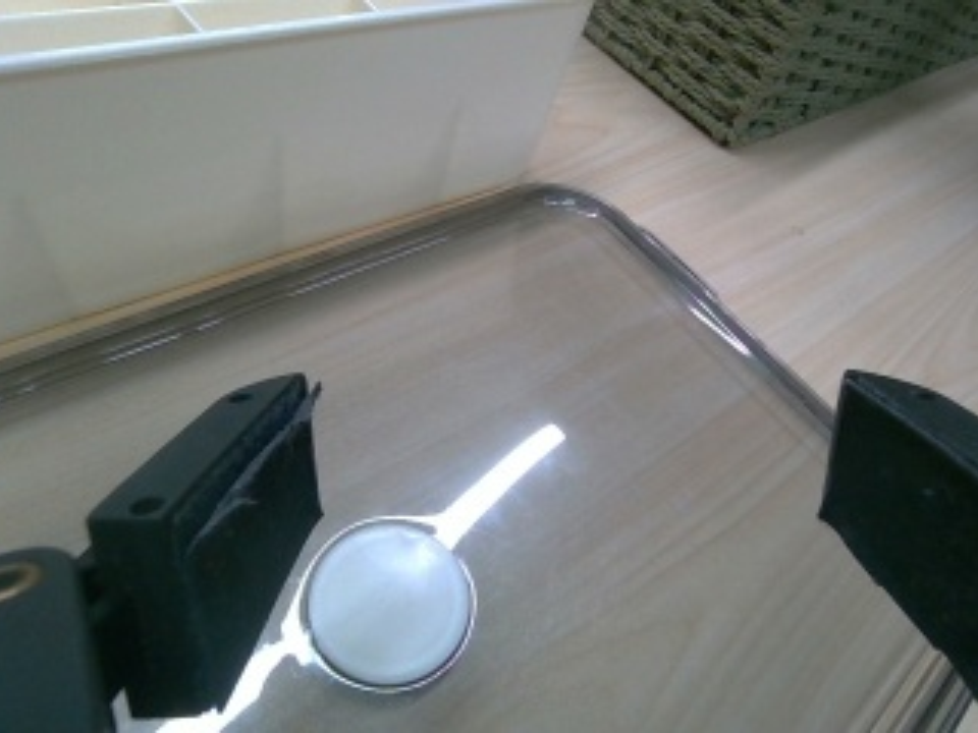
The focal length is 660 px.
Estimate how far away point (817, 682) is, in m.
0.162
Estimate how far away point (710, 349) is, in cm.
22.5
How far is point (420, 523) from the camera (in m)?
0.164
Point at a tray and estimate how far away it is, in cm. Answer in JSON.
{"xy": [499, 328], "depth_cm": 20.9}
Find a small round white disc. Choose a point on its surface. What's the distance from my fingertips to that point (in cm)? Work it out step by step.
Where the fingertips would meet: pixel (568, 404), depth: about 11.2 cm
Small round white disc: pixel (386, 594), depth: about 14.6 cm
Ahead = object depth - fingertip depth = 14.6 - 11.2 = 3.4 cm
Right of the fingertips: about -3.7 cm
Down from the fingertips: about 4.4 cm
Total distance = sqrt(ahead^2 + right^2 + down^2) = sqrt(3.4^2 + (-3.7)^2 + 4.4^2) = 6.7 cm
